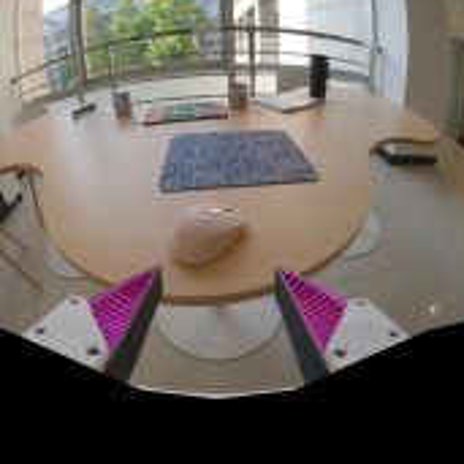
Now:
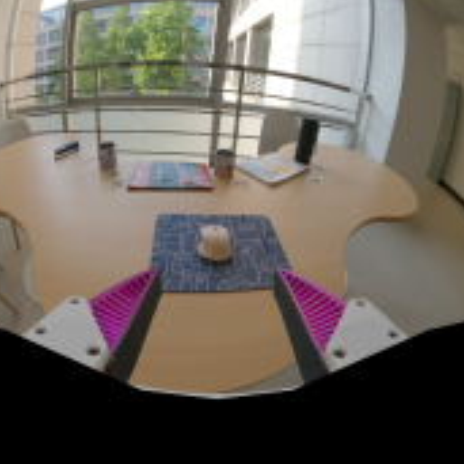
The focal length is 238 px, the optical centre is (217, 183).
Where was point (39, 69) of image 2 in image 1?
[50, 58]
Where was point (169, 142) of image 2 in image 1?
hidden
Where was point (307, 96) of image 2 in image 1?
[321, 51]
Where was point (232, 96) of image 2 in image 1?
[244, 57]
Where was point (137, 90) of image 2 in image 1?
[150, 64]
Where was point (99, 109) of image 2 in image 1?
[114, 85]
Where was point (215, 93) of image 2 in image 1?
[228, 55]
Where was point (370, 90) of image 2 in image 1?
[379, 43]
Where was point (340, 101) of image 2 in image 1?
[353, 55]
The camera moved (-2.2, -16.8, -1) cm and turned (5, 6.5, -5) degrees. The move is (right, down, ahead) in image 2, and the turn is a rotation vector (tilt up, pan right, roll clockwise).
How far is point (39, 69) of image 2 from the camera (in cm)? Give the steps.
In image 1: (50, 58)
Lens distortion: too large to triangulate
Estimated depth ≈ 175.5 cm
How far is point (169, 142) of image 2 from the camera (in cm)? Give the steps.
In image 1: hidden, so can't triangulate
Estimated depth ≈ 224.4 cm
